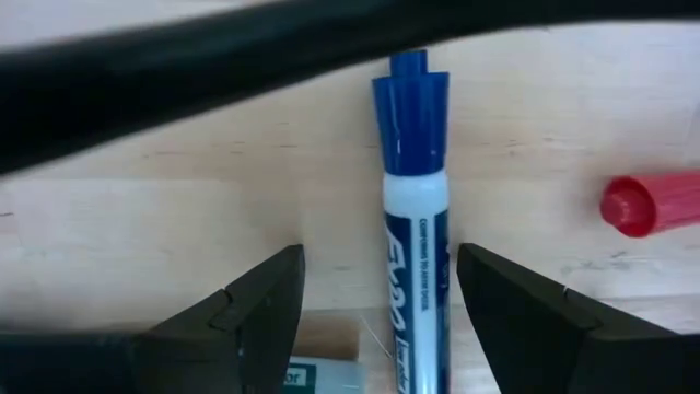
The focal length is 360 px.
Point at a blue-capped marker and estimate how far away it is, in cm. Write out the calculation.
Location: (413, 241)
Opposite edges: (385, 221), (447, 221)
Size in the image = 447 - 385 = 62 px
True size: about 1.6 cm
Distance from the camera = focal length * true size / size in the image = 360 * 1.6 / 62 = 9.3 cm
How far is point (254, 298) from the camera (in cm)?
7.0
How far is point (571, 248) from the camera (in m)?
0.11
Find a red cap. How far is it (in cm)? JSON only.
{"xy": [648, 205], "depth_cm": 9.6}
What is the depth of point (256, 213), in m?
0.10
